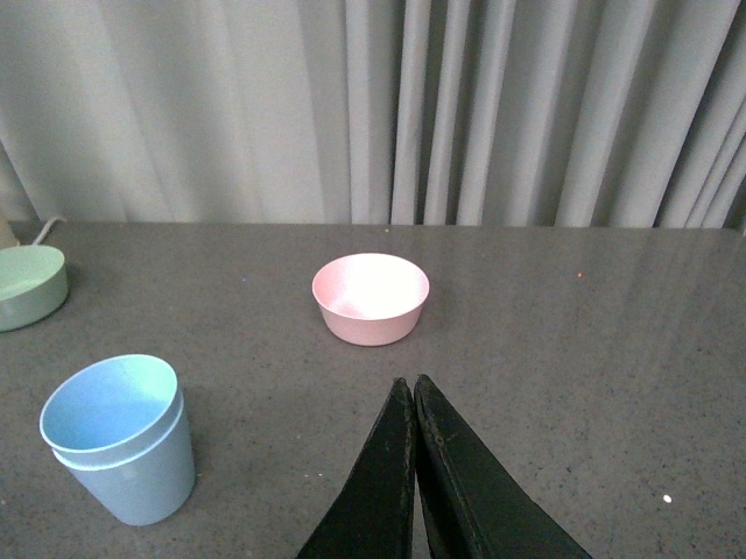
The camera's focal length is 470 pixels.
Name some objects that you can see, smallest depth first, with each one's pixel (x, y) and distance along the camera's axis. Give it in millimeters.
light blue cup: [119, 424]; 323 mm
pink bowl: [372, 298]; 525 mm
light green bowl: [33, 278]; 558 mm
white curtain: [632, 113]; 607 mm

